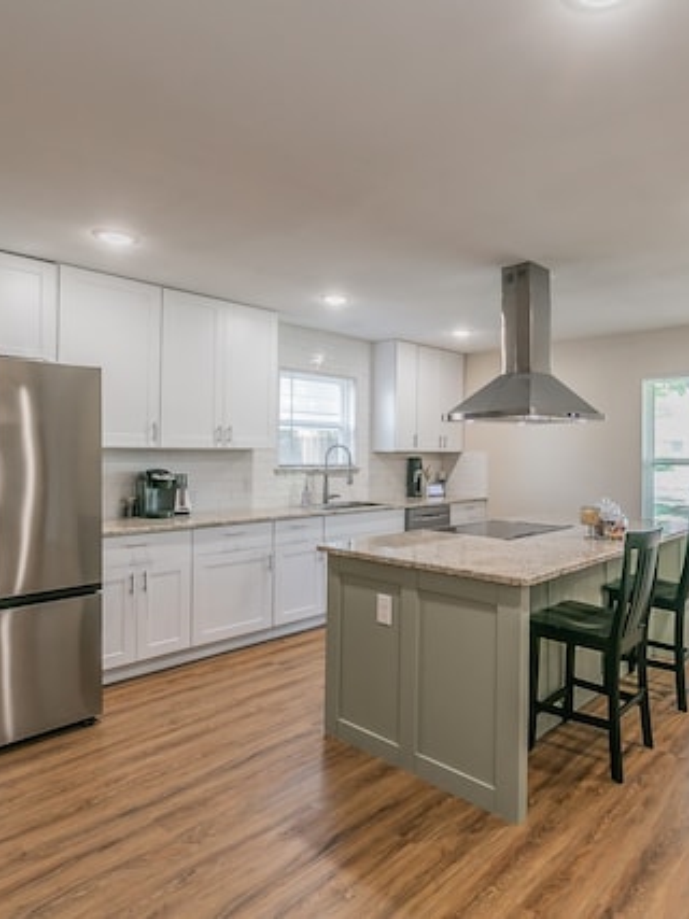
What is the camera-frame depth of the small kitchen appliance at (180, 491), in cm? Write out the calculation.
Edges: (181, 472), (181, 515)
Physical span parallel to the image plane ≈ 29.6 cm
Span in the image = 515 - 472 = 43 px
Focal length ≈ 650 px
Depth = focal length * physical span / span in the image = 650 * 29.6 / 43 = 447.4 cm
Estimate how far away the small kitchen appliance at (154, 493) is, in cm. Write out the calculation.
Edges: (156, 468), (156, 518)
Physical span parallel to the image plane ≈ 33.2 cm
Span in the image = 518 - 468 = 50 px
Depth = focal length * physical span / span in the image = 650 * 33.2 / 50 = 431.6 cm
